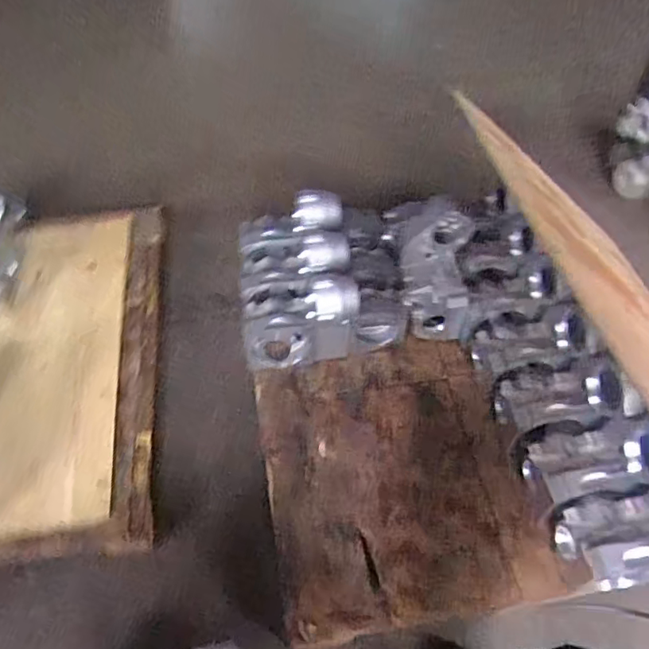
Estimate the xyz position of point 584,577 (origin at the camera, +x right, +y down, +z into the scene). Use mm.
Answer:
(524, 511, 1094)

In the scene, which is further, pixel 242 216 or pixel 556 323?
pixel 242 216

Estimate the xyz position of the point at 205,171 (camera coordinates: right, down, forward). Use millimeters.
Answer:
(-330, -425, 1504)

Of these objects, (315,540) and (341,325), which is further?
(341,325)

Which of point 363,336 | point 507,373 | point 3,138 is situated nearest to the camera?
point 507,373

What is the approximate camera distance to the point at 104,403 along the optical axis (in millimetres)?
1361

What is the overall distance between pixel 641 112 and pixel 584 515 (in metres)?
0.95

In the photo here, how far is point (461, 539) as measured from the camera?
1187 millimetres

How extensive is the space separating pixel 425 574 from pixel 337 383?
495 mm

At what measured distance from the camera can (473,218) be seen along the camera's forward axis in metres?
1.27

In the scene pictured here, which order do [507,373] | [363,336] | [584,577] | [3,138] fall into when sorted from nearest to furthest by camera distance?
1. [584,577]
2. [507,373]
3. [363,336]
4. [3,138]

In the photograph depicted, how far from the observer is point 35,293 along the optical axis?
5.250ft

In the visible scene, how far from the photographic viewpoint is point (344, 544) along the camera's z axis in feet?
3.98

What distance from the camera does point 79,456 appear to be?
51.43 inches

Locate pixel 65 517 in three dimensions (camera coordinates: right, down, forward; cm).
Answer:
(-60.6, 45.1, 126.9)

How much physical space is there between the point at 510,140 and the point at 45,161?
52.93 inches

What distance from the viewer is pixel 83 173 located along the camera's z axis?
5.391 ft

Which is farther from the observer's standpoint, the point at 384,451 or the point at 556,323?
the point at 384,451

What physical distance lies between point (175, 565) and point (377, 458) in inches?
21.30

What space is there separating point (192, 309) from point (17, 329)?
0.52 metres

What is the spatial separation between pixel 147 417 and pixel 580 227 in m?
1.12

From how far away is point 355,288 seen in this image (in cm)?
132.7

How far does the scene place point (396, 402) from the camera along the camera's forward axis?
1386 millimetres
